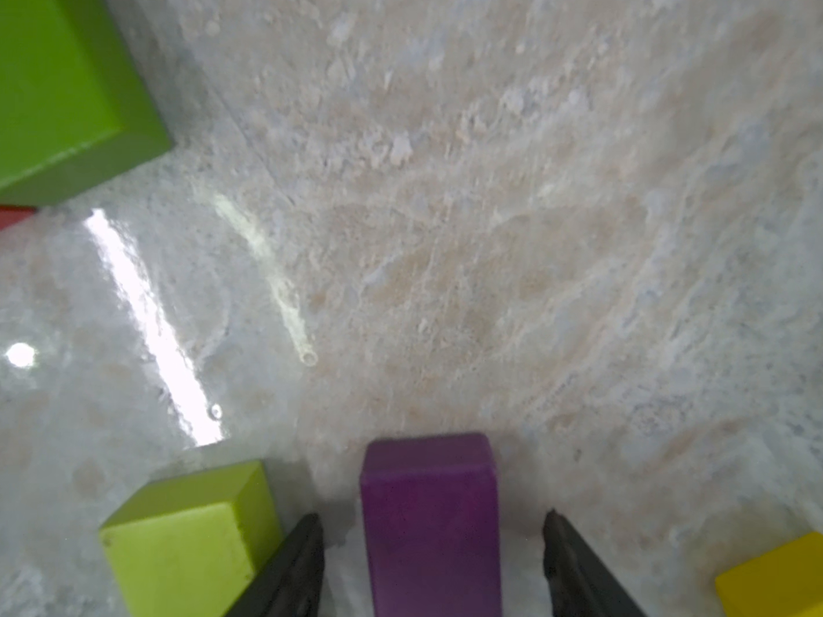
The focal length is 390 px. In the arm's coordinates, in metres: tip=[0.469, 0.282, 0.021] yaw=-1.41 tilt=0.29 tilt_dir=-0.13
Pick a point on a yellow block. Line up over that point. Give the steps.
Yellow block: at (801, 599)
Spot straight below the gripper: (441, 533)
Offset right in the image ≈ 0.086 m
Offset up in the image ≈ -0.013 m
Image right, in the arm's axes = (cos(yaw), sin(yaw)) = (cos(-1.41), sin(-1.41)) = (0.160, -0.987)
Image up, in the arm's axes = (-sin(yaw), cos(yaw)) = (0.987, 0.160)
Move = offset right × image right + offset up × image up = 0.086 × (0.160, -0.987) + (-0.013) × (0.987, 0.160) = (0.001, -0.087) m
New position = tip + move = (0.469, 0.282) + (0.001, -0.087) = (0.470, 0.195) m
Distance to move = √(0.001² + (-0.087)²) = 0.087 m
Lined up already (within 0.02 m)? 0.087 ≥ 0.02, so no
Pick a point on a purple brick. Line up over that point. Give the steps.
Purple brick: at (426, 481)
Spot straight below the gripper: (441, 533)
Offset right in the image ≈ -0.004 m
Offset up in the image ≈ 0.021 m
Image right, in the arm's axes = (cos(yaw), sin(yaw)) = (cos(-1.41), sin(-1.41)) = (0.160, -0.987)
Image up, in the arm's axes = (-sin(yaw), cos(yaw)) = (0.987, 0.160)
Move = offset right × image right + offset up × image up = -0.004 × (0.160, -0.987) + 0.021 × (0.987, 0.160) = (0.020, 0.007) m
New position = tip + move = (0.469, 0.282) + (0.020, 0.007) = (0.489, 0.289) m
Distance to move = √(0.020² + 0.007²) = 0.021 m
Lined up already (within 0.02 m)? 0.021 ≥ 0.02, so no
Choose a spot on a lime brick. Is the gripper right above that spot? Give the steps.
Lime brick: at (25, 81)
Spot straight below the gripper: (441, 533)
Offset right in the image ≈ -0.069 m
Offset up in the image ≈ 0.090 m
Image right, in the arm's axes = (cos(yaw), sin(yaw)) = (cos(-1.41), sin(-1.41)) = (0.160, -0.987)
Image up, in the arm's axes = (-sin(yaw), cos(yaw)) = (0.987, 0.160)
Move = offset right × image right + offset up × image up = -0.069 × (0.160, -0.987) + 0.090 × (0.987, 0.160) = (0.078, 0.083) m
New position = tip + move = (0.469, 0.282) + (0.078, 0.083) = (0.547, 0.365) m
Distance to move = √(0.078² + 0.083²) = 0.114 m
Lined up (within 0.02 m)? 0.114 ≥ 0.02, so no
